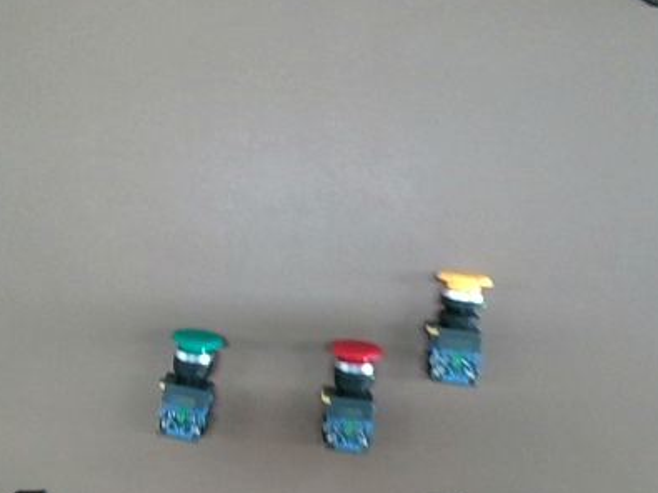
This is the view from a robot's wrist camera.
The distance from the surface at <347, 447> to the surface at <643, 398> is 229mm.
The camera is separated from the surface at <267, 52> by 491mm.
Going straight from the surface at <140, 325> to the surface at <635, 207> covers 385mm.
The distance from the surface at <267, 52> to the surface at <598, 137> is 255mm.
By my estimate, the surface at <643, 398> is 498mm from the camera.
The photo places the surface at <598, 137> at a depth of 495mm.
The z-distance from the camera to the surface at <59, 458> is 492mm.
